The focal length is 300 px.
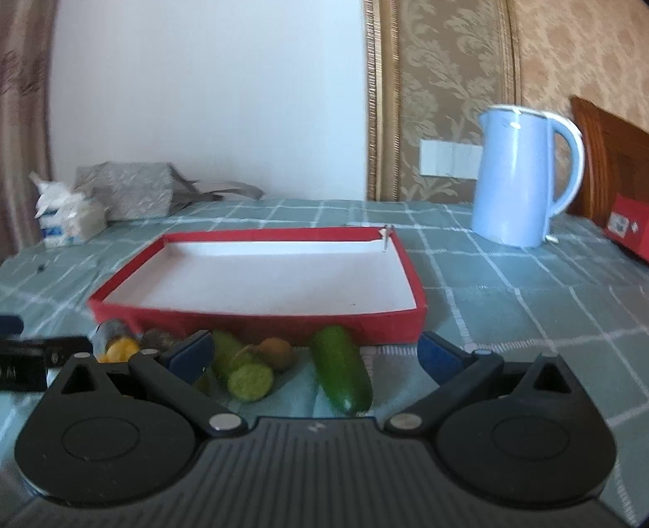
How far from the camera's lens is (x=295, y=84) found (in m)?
0.73

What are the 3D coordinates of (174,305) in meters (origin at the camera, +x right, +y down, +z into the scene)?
(-0.157, 0.044, 0.295)

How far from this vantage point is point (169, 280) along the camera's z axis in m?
0.34

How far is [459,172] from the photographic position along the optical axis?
70.9 centimetres

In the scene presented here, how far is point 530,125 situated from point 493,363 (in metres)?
0.48

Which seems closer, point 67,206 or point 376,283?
point 376,283

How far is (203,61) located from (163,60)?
0.15 metres

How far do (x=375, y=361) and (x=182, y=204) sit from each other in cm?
57.8

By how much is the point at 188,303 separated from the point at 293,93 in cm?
67.6

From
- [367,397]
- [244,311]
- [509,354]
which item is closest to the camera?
[367,397]

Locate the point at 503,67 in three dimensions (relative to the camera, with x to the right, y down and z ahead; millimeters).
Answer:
(470, -505, 579)

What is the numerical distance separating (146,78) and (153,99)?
0.08 m

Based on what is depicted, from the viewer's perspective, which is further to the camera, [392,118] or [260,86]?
[260,86]

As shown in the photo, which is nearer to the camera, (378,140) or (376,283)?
(376,283)

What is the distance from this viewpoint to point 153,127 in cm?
79.8

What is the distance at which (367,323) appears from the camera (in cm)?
23.6

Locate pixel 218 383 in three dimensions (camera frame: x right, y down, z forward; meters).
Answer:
(-0.077, 0.088, 0.206)

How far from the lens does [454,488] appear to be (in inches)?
1.48

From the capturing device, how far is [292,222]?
1.784 feet

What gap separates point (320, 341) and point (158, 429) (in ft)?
0.56

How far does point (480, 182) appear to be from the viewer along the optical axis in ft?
1.59

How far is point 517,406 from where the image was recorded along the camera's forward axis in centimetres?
5.5

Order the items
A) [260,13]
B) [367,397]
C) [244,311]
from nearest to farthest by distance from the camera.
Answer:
[367,397]
[244,311]
[260,13]
